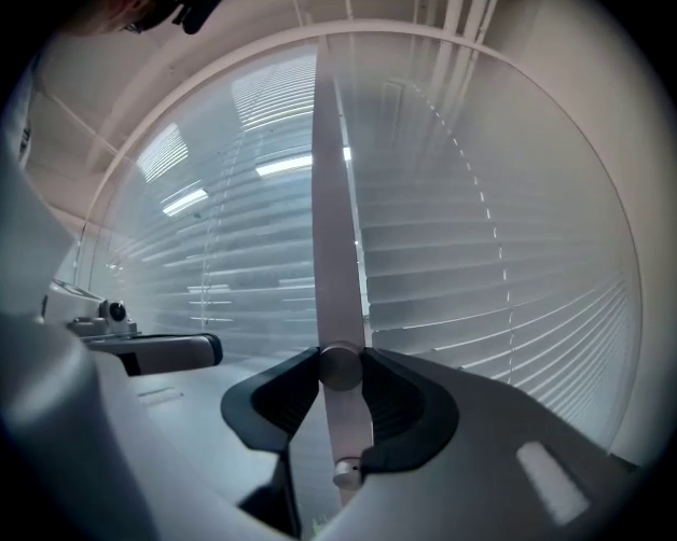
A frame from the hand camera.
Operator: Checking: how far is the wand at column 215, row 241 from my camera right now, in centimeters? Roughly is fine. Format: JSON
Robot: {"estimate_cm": 19}
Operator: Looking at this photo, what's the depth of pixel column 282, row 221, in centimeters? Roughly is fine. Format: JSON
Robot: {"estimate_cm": 18}
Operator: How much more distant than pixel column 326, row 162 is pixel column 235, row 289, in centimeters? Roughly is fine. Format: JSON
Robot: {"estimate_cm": 5}
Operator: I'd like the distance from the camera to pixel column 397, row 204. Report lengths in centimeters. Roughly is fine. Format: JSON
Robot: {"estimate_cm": 16}
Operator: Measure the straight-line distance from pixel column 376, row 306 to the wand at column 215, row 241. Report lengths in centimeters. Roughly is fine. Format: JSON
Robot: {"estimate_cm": 22}
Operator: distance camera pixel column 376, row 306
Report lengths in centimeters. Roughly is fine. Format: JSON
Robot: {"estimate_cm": 15}
